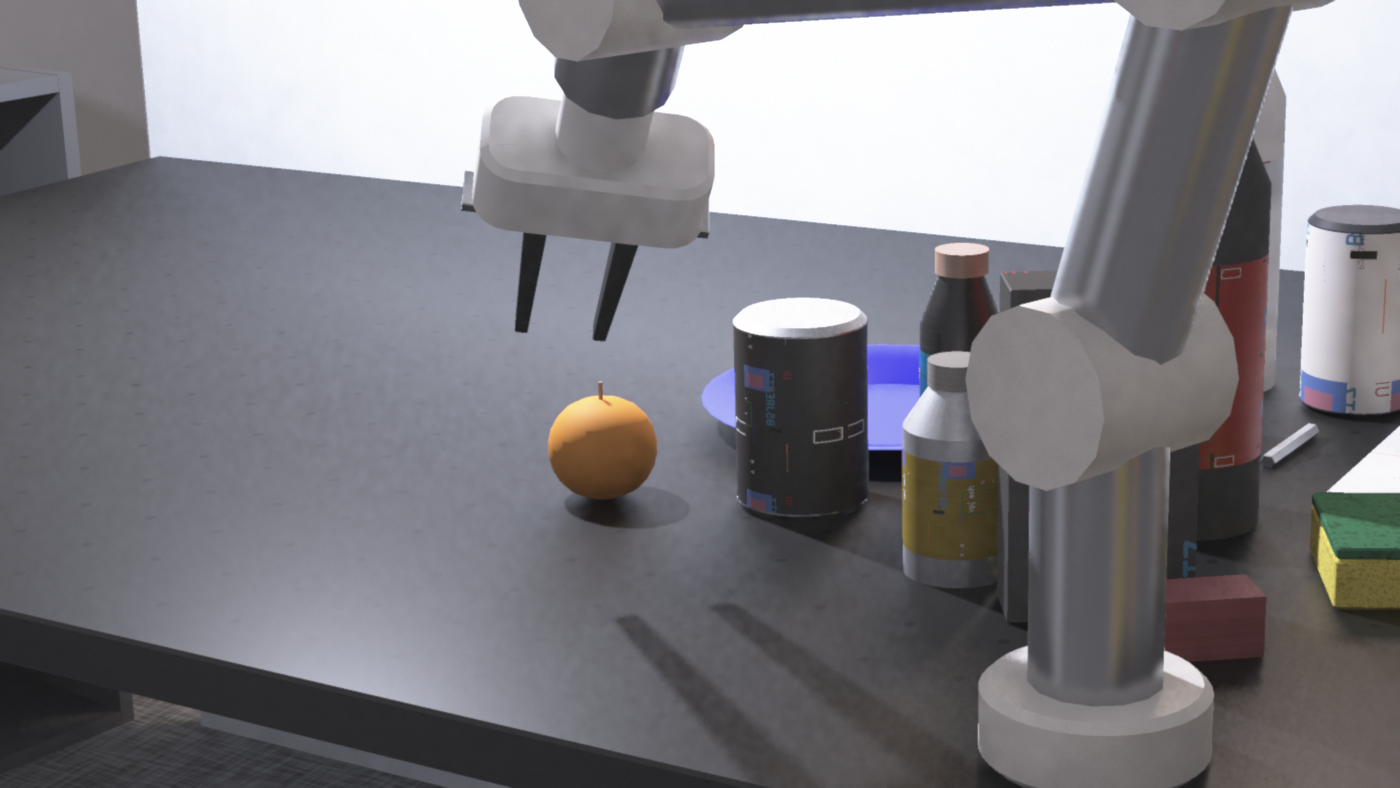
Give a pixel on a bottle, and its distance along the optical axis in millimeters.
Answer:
(948, 485), 1243 millimeters

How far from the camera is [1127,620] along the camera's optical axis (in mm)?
1015

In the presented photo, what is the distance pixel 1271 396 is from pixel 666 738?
627 mm

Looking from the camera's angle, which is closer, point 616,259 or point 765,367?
point 616,259

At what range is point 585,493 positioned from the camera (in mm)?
1392

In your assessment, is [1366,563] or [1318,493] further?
[1318,493]

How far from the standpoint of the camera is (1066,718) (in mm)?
1014

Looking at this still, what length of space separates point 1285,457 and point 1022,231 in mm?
584

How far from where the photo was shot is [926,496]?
125.0cm

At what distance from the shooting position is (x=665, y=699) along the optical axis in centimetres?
113.1

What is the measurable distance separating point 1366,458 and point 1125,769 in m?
0.455

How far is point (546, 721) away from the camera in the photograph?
1.111 metres

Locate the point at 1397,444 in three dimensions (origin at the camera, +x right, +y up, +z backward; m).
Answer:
(0.402, -0.029, -1.423)

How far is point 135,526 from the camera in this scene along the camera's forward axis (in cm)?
138.2

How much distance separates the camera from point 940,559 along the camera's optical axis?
4.118 feet

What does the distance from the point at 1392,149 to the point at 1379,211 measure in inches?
12.95

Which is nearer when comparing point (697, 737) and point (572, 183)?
point (697, 737)

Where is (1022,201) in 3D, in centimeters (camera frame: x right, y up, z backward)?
(26.0, 15.5, -198.9)
